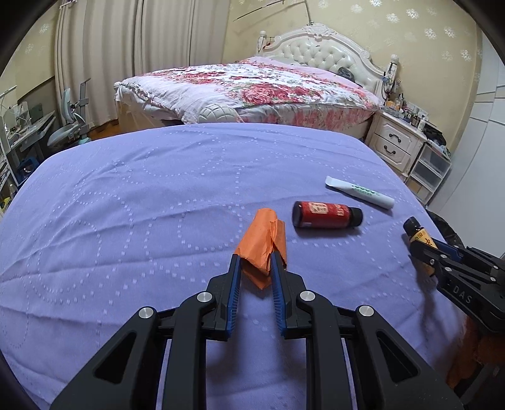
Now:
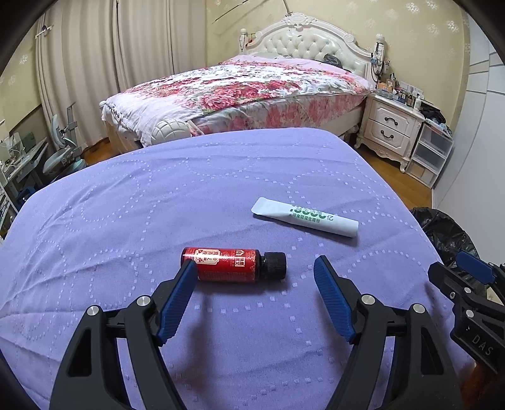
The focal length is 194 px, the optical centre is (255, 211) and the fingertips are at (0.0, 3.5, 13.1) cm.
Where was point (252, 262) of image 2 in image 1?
[347, 212]
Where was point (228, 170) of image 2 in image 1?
[295, 154]
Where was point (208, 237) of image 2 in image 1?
[300, 196]
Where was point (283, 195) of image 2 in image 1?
[341, 177]
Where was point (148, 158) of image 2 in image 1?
[213, 132]
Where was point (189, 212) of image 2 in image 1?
[277, 178]
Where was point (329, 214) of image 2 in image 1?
[376, 192]
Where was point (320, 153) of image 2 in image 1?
[357, 153]
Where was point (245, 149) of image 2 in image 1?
[302, 141]
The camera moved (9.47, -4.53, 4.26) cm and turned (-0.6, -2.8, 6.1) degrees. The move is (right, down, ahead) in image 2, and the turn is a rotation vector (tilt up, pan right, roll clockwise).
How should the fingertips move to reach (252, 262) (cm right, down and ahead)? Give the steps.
Same point in image 1: (347, 212)
Lens distortion: too large to triangulate
Depth by eye ~ 12.1 cm
Right of the camera = (x - centre x) * depth / focal length = (252 - 255) * 12.1 / 194 = -0.2 cm
Down from the camera = (y - centre y) * depth / focal length = (262 - 211) * 12.1 / 194 = 3.2 cm
From the fingertips = (right, down, depth) - fingertips = (-0.2, 3.2, 12.1) - (0.0, 3.5, 13.1) = (-0.2, -0.3, -1.0) cm
Between the fingers? yes
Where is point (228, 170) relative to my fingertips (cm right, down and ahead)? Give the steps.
Same point in image 1: (295, 154)
Lens distortion: small
With the camera's turn undone = (295, 154) rotated by (0.6, 2.8, -6.1) degrees = (299, 147)
Parallax in x = 299 - 228 = 71 px
Pixels from centre = 299 - 255 = 44 px
Depth = (focal length * move right - pixels from centre * move ahead) / parallax = (194 * 9.47 - 44 * 4.26) / 71 = (1837.18 - 187.44) / 71 = 1649.74 / 71 = 23.2 cm
Right of the camera = (x - centre x) * depth / focal length = (228 - 255) * 23.2 / 194 = -3.2 cm
Down from the camera = (y - centre y) * depth / focal length = (170 - 211) * 23.2 / 194 = -4.9 cm
From the fingertips = (right, down, depth) - fingertips = (-3.2, -4.9, 23.2) - (0.0, 3.5, 13.1) = (-3.2, -8.4, 10.1) cm
Between the fingers? no
